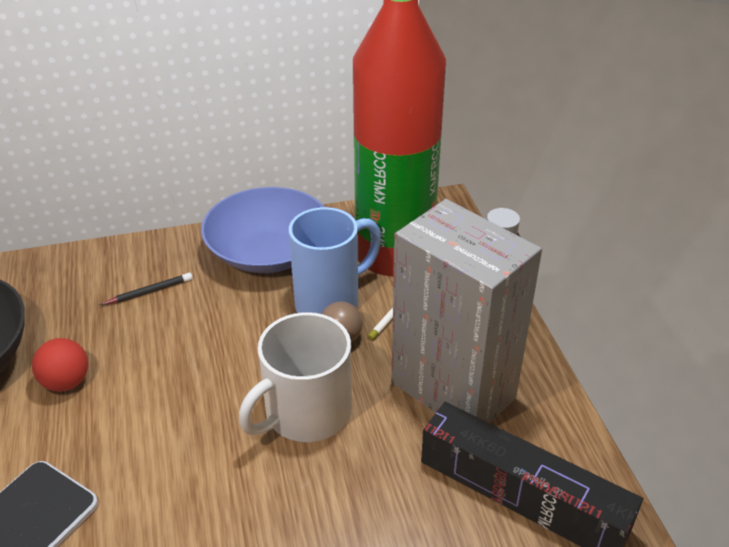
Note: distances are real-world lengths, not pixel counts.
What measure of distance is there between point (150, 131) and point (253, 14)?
221mm

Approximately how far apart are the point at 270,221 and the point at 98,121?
336 millimetres

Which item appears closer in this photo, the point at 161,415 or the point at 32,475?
the point at 32,475

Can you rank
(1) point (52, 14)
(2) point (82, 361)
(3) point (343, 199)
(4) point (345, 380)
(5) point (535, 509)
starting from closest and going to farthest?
(5) point (535, 509) < (4) point (345, 380) < (2) point (82, 361) < (1) point (52, 14) < (3) point (343, 199)

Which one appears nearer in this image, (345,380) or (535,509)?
(535,509)

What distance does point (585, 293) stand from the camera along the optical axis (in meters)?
2.21

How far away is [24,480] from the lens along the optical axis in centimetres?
69.2

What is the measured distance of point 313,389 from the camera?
27.04 inches

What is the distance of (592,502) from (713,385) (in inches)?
58.57

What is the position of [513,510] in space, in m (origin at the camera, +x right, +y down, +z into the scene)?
(0.122, 0.194, 0.676)

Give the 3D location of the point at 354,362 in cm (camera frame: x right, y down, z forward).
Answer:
(-0.9, 8.6, 80.3)

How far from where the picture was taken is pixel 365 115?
2.569 ft

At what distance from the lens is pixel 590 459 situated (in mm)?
716

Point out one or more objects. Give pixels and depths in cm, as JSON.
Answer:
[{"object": "pen", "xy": [148, 289], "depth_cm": 87.4}, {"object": "mug", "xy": [302, 397], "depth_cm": 69.1}, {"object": "box", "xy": [461, 310], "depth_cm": 65.3}]

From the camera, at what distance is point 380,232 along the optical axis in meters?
0.86

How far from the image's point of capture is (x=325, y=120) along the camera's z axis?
3.972ft

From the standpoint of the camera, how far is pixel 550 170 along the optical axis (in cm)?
265.1

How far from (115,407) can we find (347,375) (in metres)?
0.22
